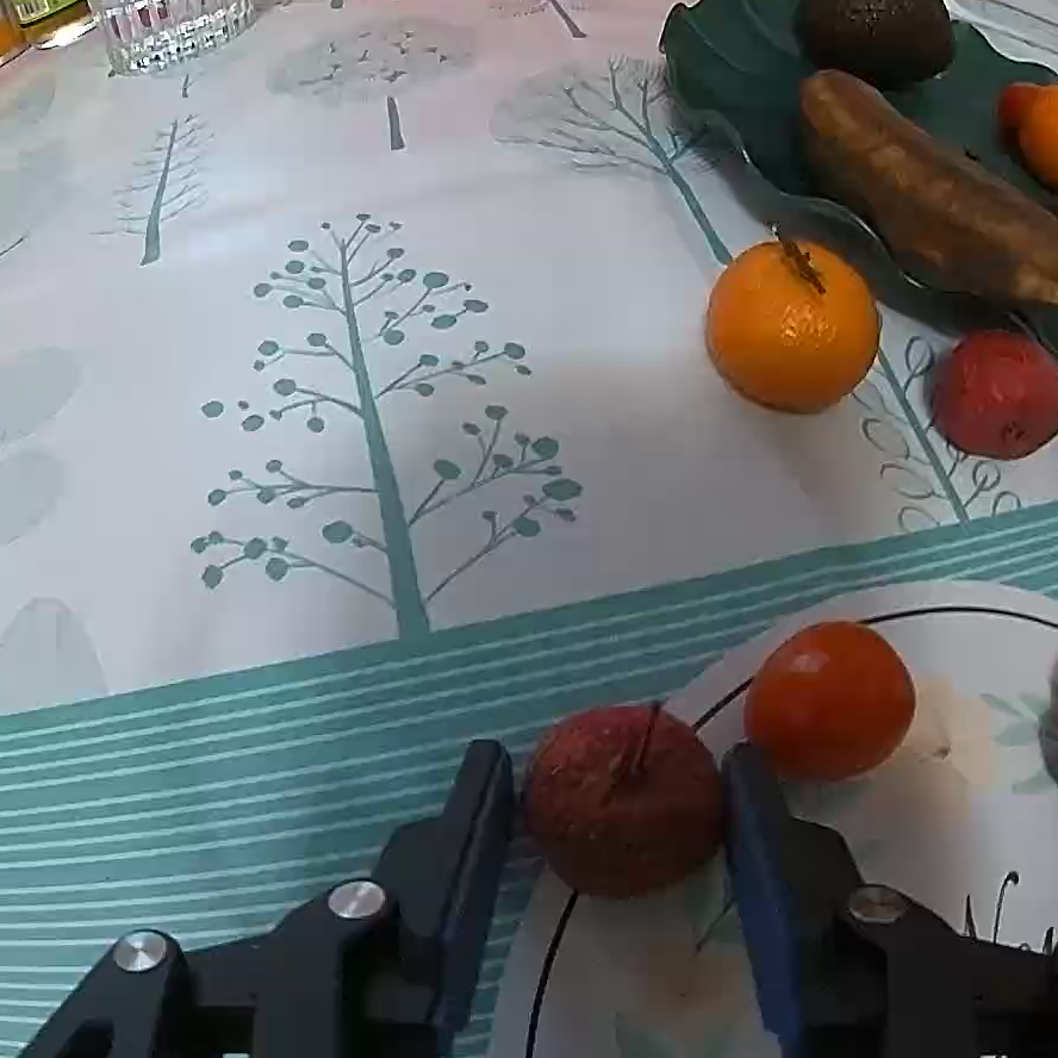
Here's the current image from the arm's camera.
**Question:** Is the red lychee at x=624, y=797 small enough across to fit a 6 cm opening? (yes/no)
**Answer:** yes

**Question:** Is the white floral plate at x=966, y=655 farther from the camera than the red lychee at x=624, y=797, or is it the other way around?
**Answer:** the white floral plate

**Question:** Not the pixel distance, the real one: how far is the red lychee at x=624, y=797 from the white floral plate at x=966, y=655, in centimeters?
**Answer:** approx. 9.0 cm

